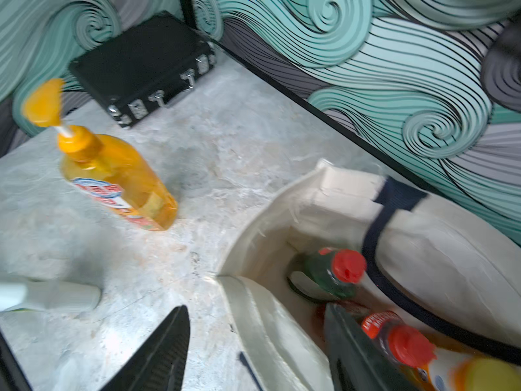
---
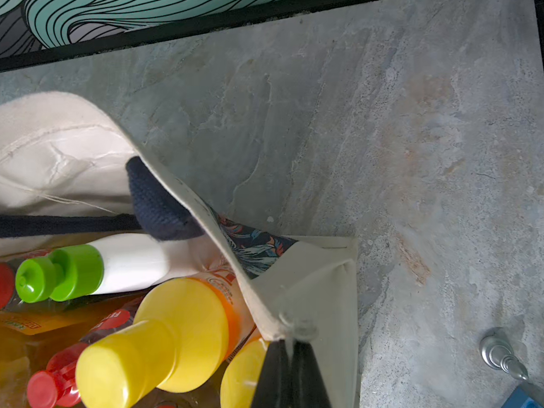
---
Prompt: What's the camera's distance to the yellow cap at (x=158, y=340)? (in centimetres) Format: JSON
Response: {"estimate_cm": 12.9}

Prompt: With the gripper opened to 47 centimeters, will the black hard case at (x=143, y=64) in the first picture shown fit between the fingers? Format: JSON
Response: {"estimate": true}

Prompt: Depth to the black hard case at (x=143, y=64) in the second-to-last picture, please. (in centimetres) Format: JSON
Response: {"estimate_cm": 52.7}

